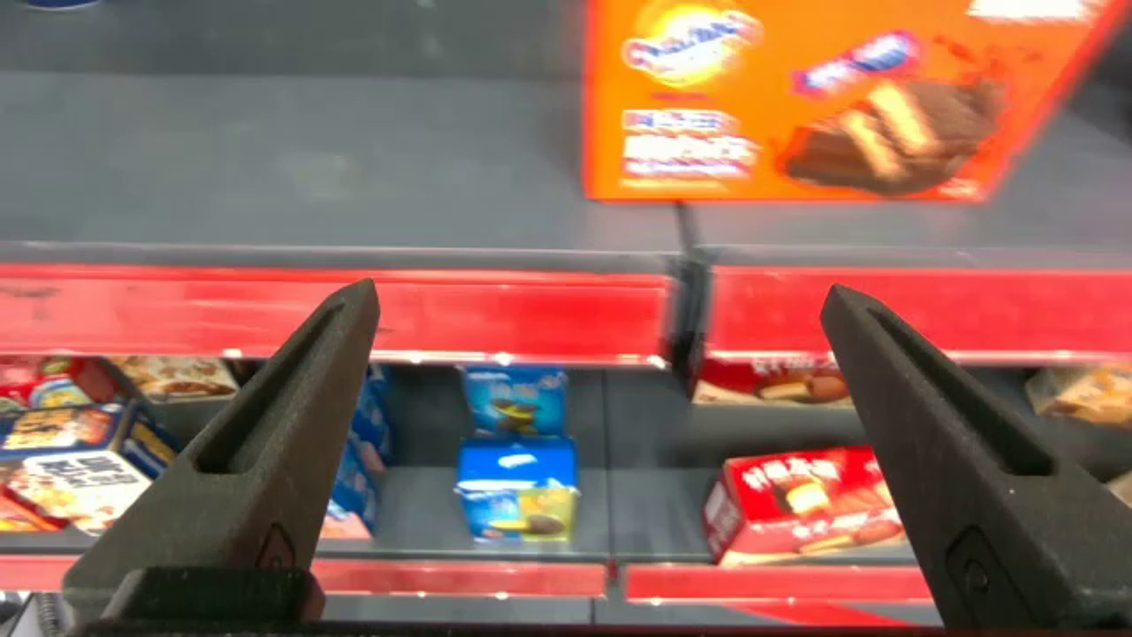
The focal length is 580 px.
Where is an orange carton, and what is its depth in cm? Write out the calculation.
Pixel: (805, 98)
Edge pixels: (586, 100), (1060, 100)
Span in pixels = 1060 - 586 = 474 px
Physical span ~ 18.1 cm
Distance from the camera = focal length * physical span / span in pixels = 580 * 18.1 / 474 = 22.1 cm
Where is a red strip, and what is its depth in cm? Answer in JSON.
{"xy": [443, 303], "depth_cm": 24.0}
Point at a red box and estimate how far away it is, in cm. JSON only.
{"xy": [805, 499], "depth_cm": 48.8}
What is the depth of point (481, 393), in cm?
56.9
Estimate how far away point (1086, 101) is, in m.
0.309
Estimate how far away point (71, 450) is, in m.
0.466
